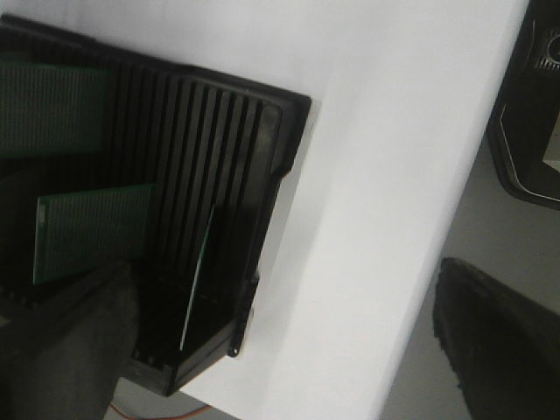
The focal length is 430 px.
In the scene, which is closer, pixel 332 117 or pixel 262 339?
pixel 332 117

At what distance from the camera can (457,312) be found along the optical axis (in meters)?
0.10

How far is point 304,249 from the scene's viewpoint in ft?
1.00

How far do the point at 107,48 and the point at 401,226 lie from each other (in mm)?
242

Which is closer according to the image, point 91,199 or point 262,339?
point 91,199

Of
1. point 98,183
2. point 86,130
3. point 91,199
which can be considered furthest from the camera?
point 98,183

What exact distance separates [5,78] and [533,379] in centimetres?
28.2

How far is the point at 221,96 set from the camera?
27.2cm

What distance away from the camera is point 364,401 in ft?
1.01

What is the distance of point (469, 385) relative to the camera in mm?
95

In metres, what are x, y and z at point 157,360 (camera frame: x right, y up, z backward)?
(-0.070, -0.098, -0.247)

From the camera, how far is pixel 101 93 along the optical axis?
0.29m

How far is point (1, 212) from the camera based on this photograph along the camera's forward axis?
0.894 feet

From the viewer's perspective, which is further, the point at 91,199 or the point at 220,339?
the point at 220,339

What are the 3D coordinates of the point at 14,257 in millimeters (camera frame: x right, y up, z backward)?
(-183, -46, -297)

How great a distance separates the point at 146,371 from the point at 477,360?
209 millimetres

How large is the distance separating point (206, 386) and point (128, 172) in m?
0.18

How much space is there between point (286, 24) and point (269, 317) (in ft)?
0.68

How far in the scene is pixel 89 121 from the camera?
0.963 feet

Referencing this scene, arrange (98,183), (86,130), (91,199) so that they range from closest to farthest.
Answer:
(91,199), (86,130), (98,183)

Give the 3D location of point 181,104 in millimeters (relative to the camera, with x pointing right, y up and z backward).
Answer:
(-64, 56, -279)

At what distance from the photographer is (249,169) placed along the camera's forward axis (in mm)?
278

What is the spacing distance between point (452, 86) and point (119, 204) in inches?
8.85
